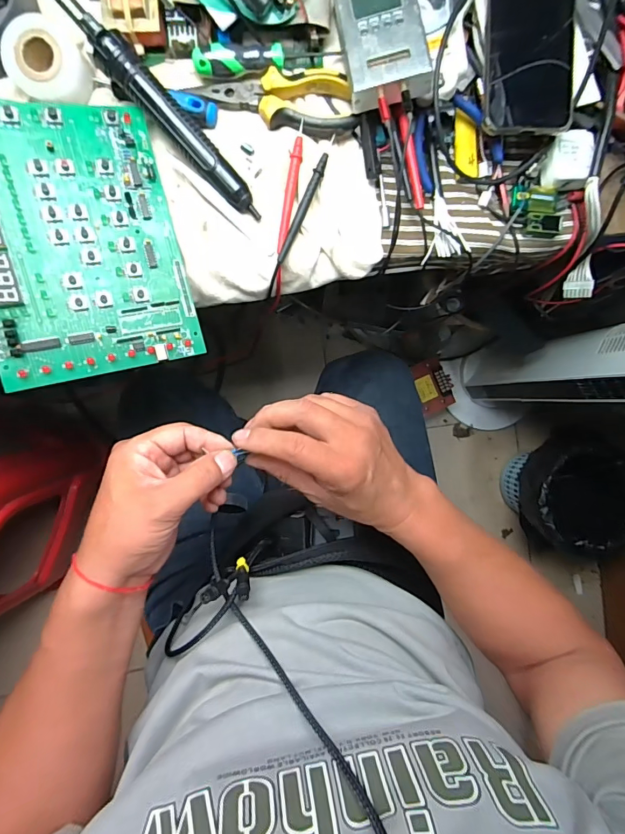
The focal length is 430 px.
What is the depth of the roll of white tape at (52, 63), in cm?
36.3
